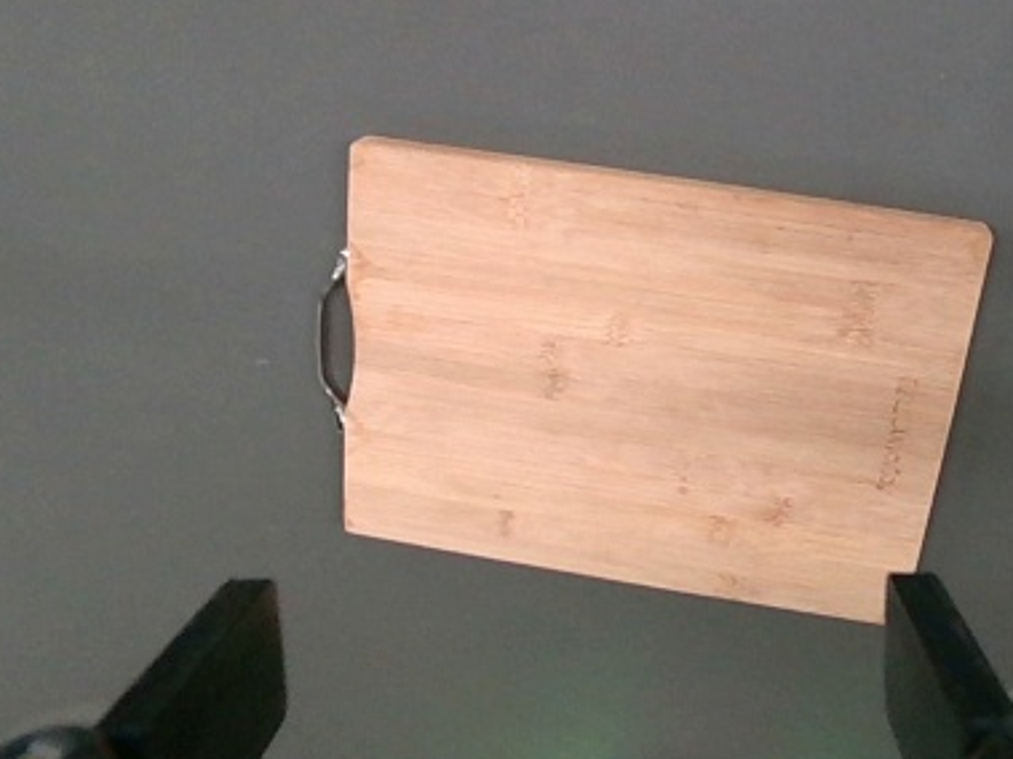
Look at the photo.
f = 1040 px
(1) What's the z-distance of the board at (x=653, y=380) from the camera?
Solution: 55.9 centimeters.
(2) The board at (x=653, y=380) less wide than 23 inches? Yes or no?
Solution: Yes.
